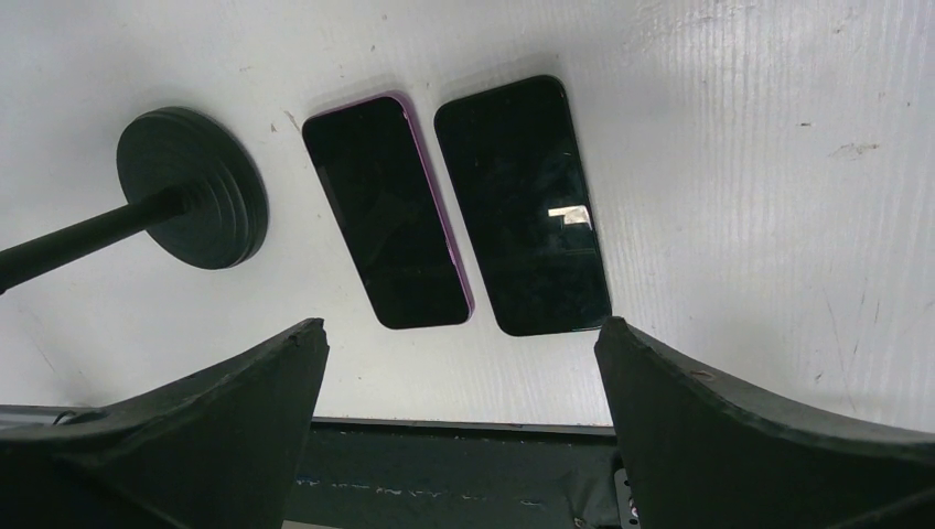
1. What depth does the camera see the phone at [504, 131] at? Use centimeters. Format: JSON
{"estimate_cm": 25.0}
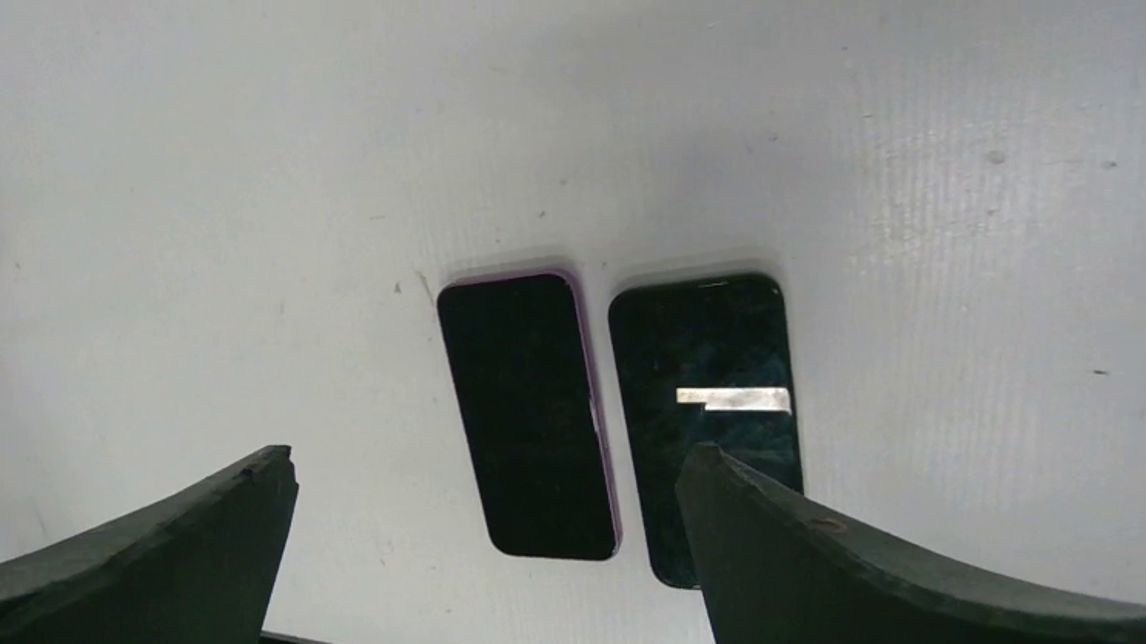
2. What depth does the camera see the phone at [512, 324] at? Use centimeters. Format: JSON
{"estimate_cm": 30.6}
